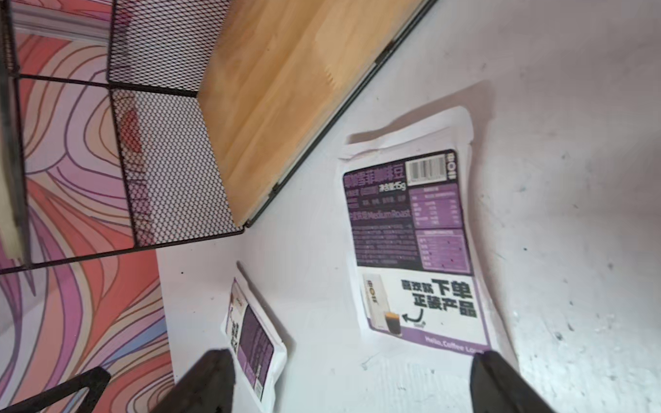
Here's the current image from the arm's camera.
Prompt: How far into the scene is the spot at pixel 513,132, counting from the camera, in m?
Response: It's 0.137 metres away.

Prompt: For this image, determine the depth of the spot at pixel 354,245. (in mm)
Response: That's 222 millimetres.

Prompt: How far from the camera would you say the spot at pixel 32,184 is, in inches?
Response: 24.2 inches from the camera.

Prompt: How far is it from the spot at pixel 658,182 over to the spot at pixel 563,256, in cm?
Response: 4.1 centimetres

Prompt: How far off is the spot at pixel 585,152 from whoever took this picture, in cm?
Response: About 11.8 centimetres from the camera.

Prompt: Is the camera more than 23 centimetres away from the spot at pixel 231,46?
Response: Yes

